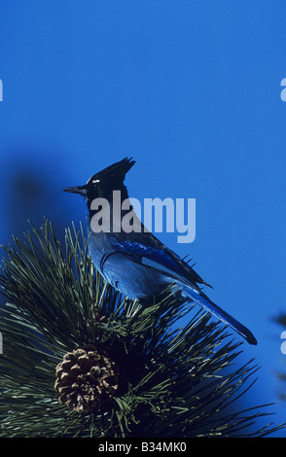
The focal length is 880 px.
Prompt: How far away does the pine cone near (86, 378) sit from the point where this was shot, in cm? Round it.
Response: About 91 cm.

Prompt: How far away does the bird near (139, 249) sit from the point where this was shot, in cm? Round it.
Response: About 103 cm.

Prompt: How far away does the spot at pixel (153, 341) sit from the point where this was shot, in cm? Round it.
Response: About 96 cm.

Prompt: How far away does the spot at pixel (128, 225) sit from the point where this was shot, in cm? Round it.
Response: About 106 cm.

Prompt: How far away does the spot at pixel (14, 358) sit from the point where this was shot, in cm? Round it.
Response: About 94 cm.

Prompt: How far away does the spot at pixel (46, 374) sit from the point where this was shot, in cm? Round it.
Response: About 94 cm.

